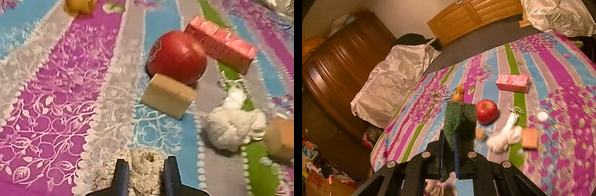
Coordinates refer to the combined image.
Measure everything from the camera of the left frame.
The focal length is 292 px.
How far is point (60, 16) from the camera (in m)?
0.422
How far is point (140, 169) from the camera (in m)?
0.125
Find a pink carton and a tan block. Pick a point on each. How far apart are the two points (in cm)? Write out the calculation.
Pink carton: pixel (219, 42), depth ≈ 48.8 cm
Tan block: pixel (169, 96), depth ≈ 31.6 cm
Gap across the image ≈ 13.9 cm
Depth gap = 48.8 − 31.6 = 17.2 cm
Straight-line distance = √(gap across the image² + depth gap²) = √(13.9² + 17.2²) = 22.1 cm
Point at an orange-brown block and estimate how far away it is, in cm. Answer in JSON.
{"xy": [284, 136], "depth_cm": 31.8}
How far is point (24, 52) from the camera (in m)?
0.321
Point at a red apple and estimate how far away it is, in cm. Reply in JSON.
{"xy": [176, 57], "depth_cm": 35.8}
